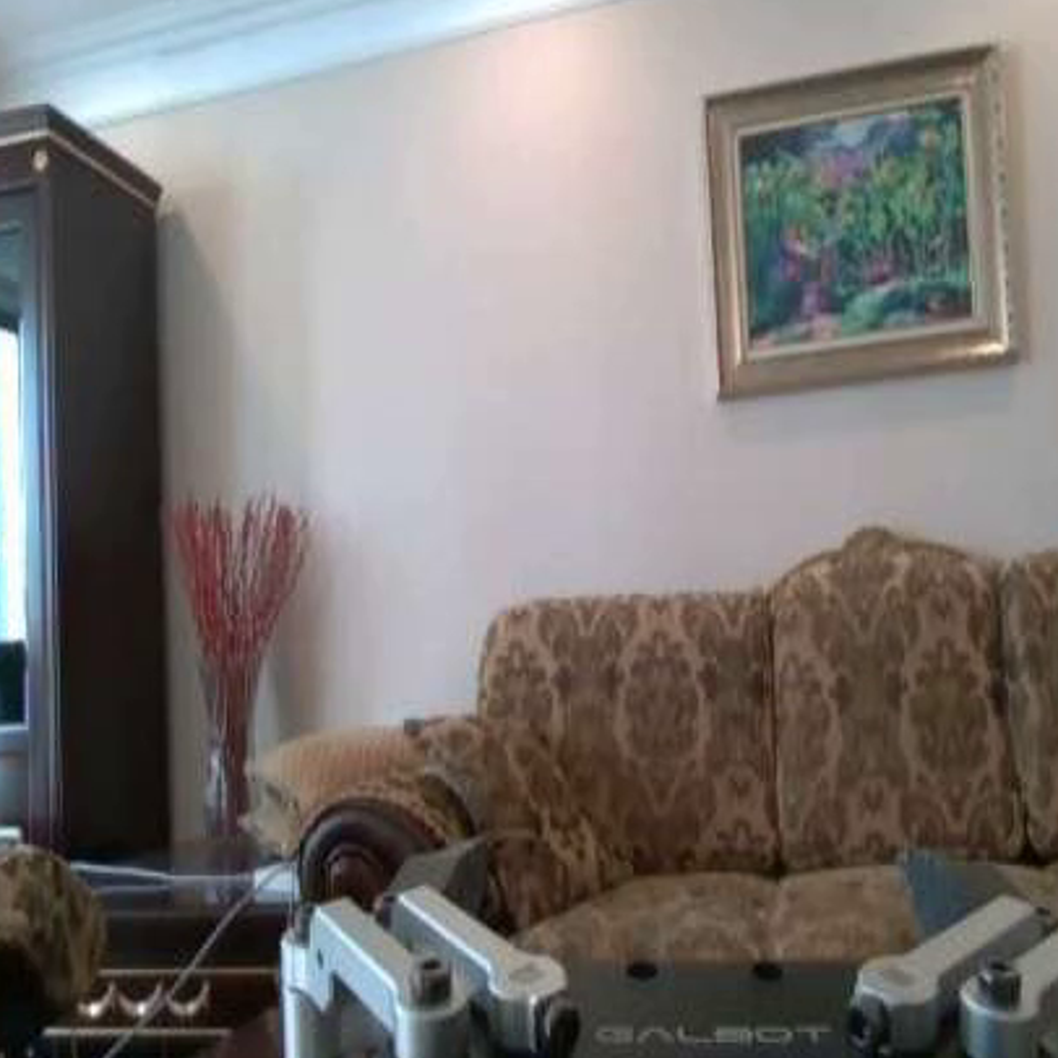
Query: Judging by the image, how wide do you think the framed painting at (x=856, y=183) is?
Result: ~2.5 ft
Query: depth of the framed painting at (x=856, y=183)
Result: ~7.5 ft
